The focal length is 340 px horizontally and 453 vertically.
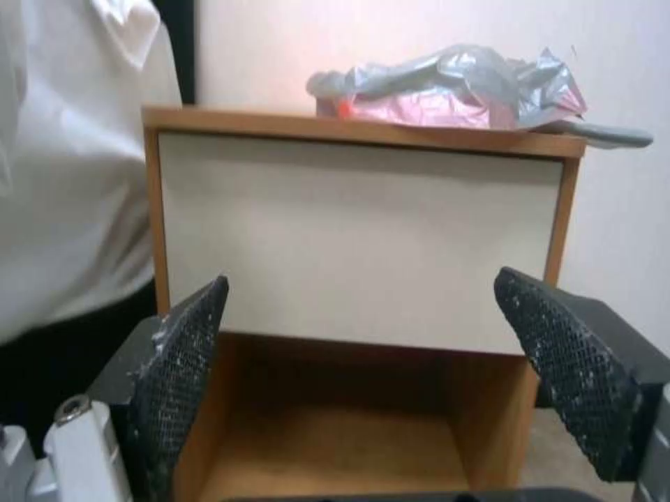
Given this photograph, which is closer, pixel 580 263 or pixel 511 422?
pixel 511 422

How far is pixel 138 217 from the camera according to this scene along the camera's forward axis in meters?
0.408

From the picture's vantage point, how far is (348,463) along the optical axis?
0.514 meters

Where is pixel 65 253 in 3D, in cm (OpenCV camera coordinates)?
(-23.8, -0.1, 29.7)

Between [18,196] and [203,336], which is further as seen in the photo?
[18,196]

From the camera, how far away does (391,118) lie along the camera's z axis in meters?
0.287

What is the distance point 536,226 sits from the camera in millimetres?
316

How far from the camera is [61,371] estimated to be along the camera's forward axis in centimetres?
33.6

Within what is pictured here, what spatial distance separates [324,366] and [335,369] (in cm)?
2.3

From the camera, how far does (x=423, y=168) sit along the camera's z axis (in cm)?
30.8

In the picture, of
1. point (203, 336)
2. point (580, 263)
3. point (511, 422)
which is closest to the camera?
point (203, 336)

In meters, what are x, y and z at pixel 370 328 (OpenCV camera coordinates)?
(0.036, 0.056, 0.347)

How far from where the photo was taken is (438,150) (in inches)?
12.01

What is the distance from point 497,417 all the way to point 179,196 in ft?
1.352

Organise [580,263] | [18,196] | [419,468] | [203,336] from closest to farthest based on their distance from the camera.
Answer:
[203,336], [18,196], [419,468], [580,263]

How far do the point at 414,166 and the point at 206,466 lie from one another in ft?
1.341

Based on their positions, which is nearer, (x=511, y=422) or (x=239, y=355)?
(x=511, y=422)

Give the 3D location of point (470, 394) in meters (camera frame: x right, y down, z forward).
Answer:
(0.201, 0.155, 0.504)

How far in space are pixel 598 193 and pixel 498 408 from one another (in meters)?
0.450

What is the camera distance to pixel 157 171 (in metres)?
0.317

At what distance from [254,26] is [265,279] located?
1.329ft

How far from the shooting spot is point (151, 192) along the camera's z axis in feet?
1.058

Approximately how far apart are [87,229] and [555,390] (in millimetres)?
378
